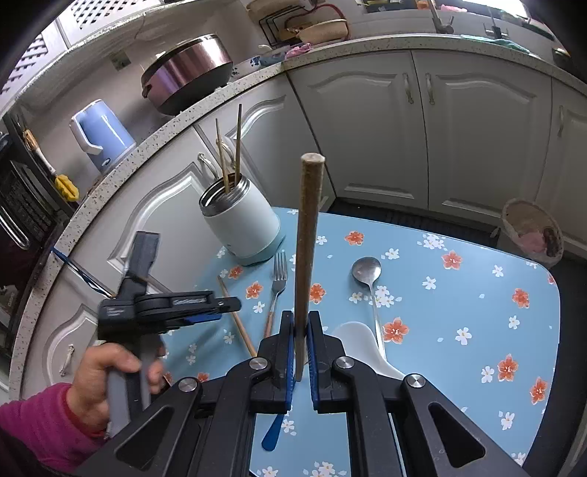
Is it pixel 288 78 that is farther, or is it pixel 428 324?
pixel 288 78

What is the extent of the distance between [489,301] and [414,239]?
0.140 meters

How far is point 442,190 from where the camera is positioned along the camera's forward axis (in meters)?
0.745

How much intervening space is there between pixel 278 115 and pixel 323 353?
804mm

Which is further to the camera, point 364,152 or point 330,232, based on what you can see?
point 364,152

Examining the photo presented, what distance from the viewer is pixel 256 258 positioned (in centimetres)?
36.5

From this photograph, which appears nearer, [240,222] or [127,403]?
[127,403]

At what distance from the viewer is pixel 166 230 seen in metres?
0.505

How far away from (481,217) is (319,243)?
2.579ft

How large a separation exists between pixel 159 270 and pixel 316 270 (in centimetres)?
41.3

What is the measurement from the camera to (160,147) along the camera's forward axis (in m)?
0.431

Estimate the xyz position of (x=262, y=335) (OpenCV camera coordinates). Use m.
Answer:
(-0.042, 0.129, 0.283)

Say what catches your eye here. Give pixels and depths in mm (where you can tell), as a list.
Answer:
- steel fork (278,280): 333 mm
- white jar (241,220): 320 mm
- blue handle (273,430): 188 mm
- white ceramic spoon (363,341): 219 mm
- steel spoon (367,272): 278 mm
- basket (533,231)

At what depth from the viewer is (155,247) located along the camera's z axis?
0.696 feet

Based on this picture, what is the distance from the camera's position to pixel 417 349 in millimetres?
197

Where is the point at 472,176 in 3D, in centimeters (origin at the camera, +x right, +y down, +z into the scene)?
(62.9, -24.0, 60.5)

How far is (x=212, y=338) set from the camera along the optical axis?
30.7cm

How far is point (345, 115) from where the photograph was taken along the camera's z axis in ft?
2.439
